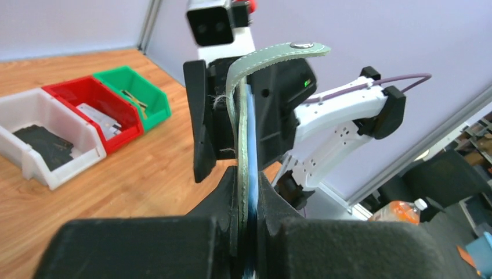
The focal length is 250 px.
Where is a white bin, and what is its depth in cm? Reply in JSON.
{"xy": [29, 107], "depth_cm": 49.2}
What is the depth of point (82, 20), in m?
0.724
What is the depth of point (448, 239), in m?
3.164
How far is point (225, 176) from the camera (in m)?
0.126
